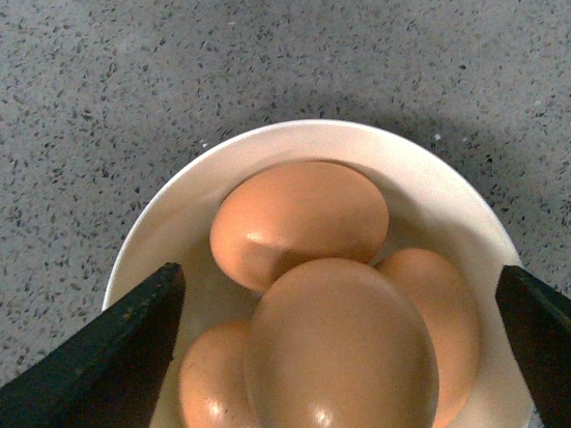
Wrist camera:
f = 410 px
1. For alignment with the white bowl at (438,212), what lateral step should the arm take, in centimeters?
Right: 3.6 cm.
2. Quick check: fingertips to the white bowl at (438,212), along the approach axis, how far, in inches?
About 1.3 in.
